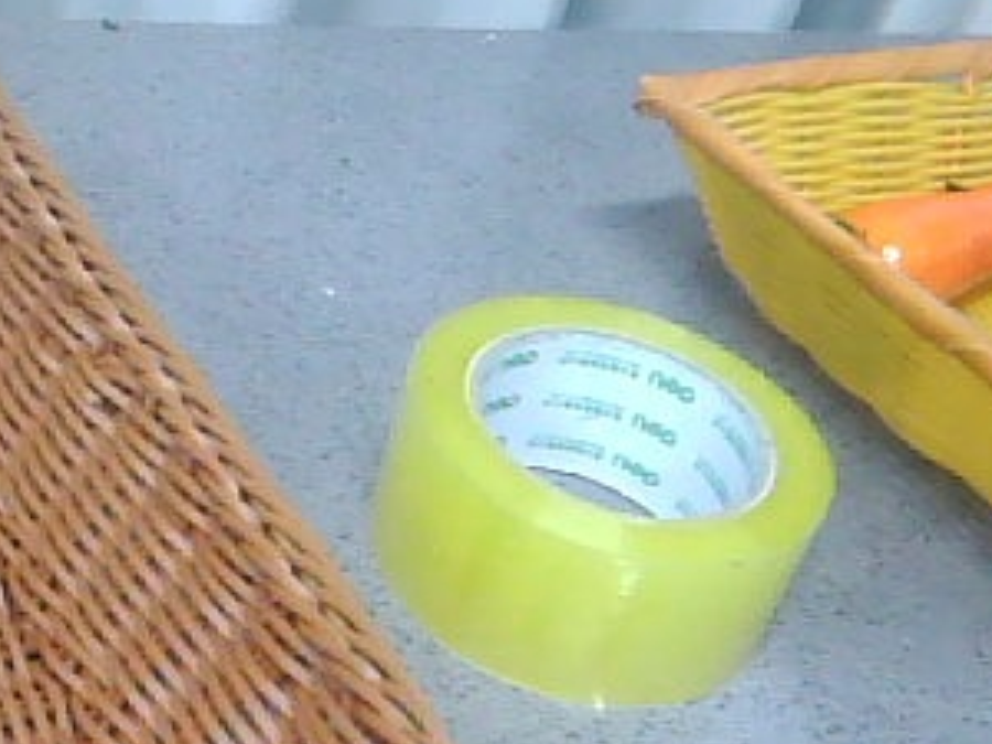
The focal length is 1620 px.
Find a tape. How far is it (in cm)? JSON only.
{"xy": [570, 454], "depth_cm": 46.2}
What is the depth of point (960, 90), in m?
0.590
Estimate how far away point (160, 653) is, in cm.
32.3
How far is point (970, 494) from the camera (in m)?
0.494
